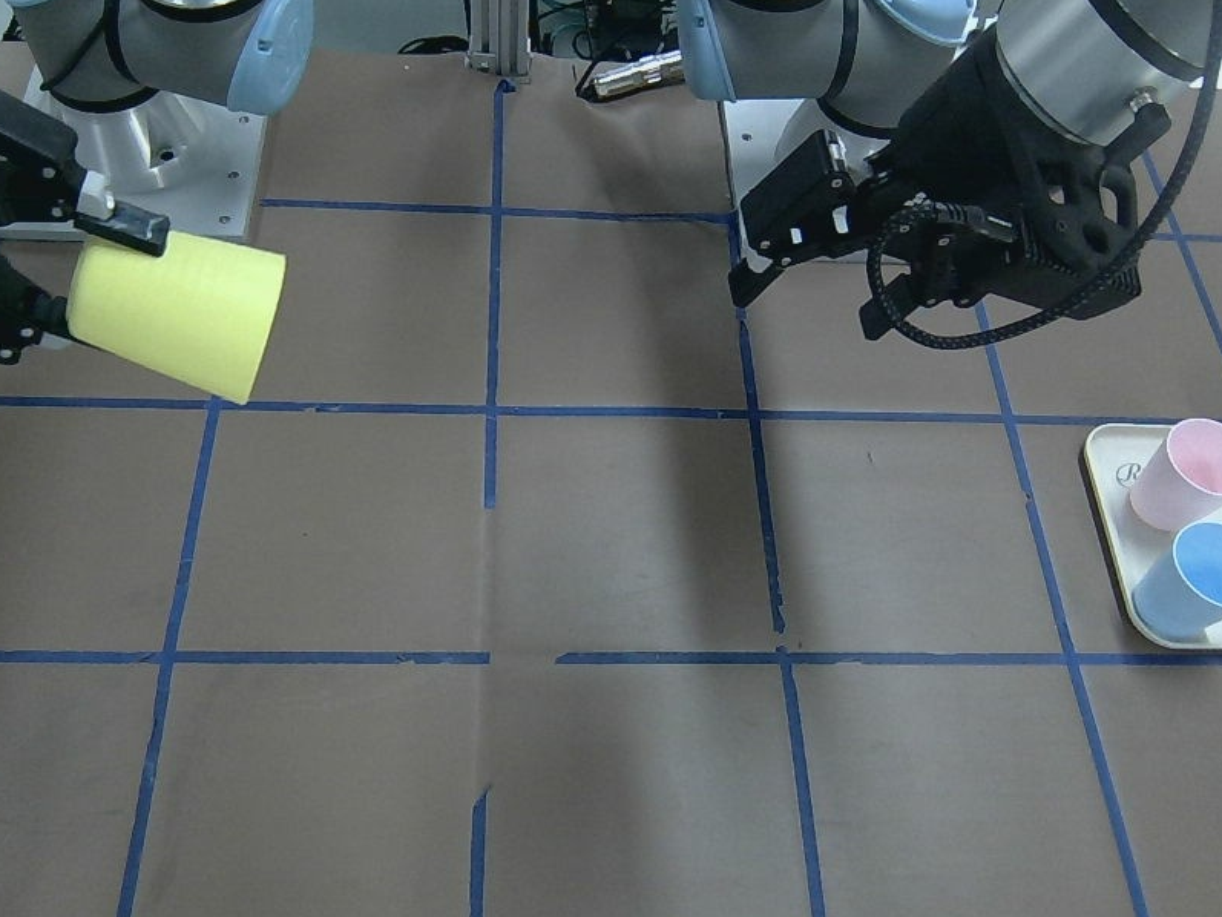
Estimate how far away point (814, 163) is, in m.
0.48
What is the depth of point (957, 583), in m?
0.90
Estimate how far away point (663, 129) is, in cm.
115.3
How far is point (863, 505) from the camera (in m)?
0.94
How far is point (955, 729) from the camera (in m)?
0.84
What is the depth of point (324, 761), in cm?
80.4
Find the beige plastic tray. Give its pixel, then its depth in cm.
(1202, 554), 87.3 cm
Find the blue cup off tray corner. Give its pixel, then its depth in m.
(1212, 572), 0.875 m
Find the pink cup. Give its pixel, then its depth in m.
(1198, 463), 0.922 m
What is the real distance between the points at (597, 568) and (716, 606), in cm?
10.4
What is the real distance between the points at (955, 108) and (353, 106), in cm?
84.6
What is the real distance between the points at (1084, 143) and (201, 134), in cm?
90.4
